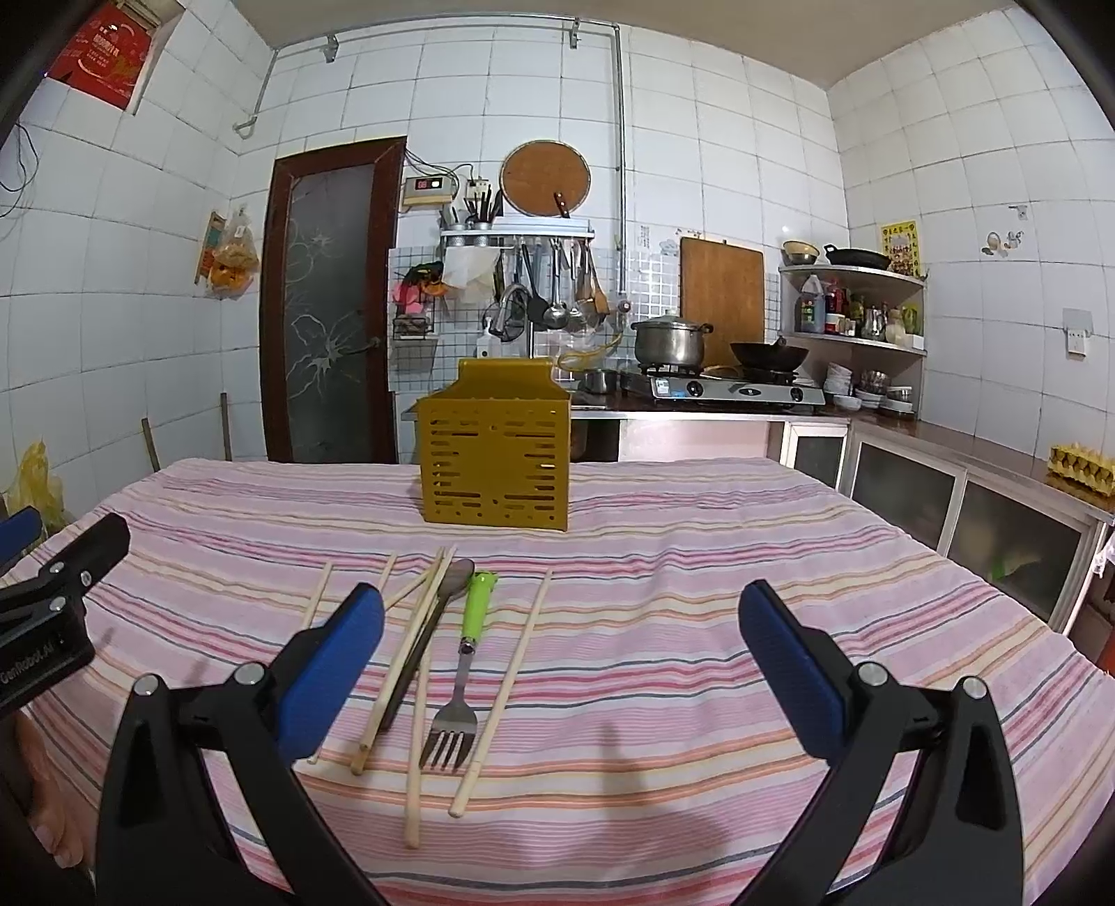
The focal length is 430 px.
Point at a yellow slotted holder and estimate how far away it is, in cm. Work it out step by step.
Pixel: (493, 435)
Edges: (419, 443), (569, 444)
Apparent span = √((569 - 419)² + (444 - 443)²) = 150 px
True span ≈ 15.1 cm
Distance = focal length · true span / apparent span = 430 · 15.1 / 150 = 43.3 cm
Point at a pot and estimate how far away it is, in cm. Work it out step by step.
Pixel: (663, 341)
Edges: (635, 340), (704, 343)
Apparent span = √((704 - 635)² + (343 - 340)²) = 69 px
True span ≈ 23.3 cm
Distance = focal length · true span / apparent span = 430 · 23.3 / 69 = 145.2 cm
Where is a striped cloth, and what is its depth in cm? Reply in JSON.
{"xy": [648, 769], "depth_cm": 15.8}
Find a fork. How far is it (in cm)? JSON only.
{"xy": [454, 725], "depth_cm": 18.3}
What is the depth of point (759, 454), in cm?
138.2
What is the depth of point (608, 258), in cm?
162.5
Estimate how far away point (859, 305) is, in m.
1.573
